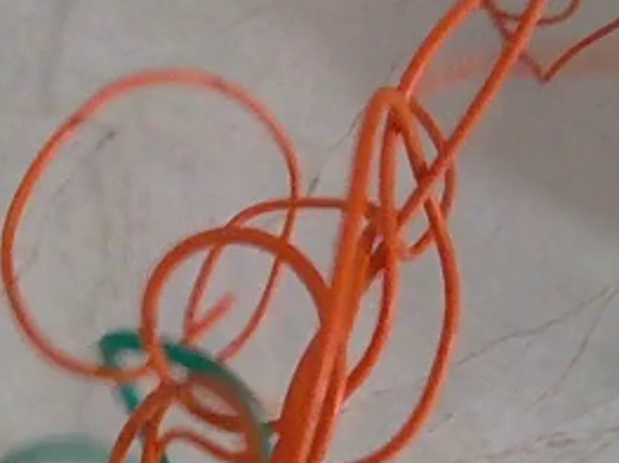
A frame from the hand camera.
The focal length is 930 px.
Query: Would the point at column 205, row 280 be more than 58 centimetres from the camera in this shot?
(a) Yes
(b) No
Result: (b)
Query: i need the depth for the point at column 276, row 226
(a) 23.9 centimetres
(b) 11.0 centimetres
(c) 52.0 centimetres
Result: (a)
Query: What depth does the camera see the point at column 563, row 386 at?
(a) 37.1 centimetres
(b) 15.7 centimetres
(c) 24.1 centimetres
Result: (c)
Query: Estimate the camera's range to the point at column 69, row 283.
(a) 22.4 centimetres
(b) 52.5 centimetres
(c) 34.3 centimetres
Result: (a)
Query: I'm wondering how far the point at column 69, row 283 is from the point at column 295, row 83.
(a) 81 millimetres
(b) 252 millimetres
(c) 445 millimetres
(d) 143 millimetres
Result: (a)
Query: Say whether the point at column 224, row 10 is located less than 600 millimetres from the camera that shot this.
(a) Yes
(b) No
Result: (a)
